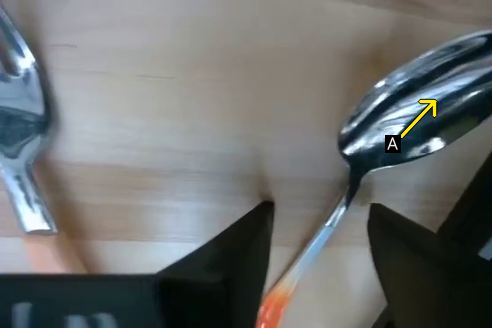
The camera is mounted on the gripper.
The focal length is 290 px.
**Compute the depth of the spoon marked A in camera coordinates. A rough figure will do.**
~78mm

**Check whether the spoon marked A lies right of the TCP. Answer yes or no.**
yes

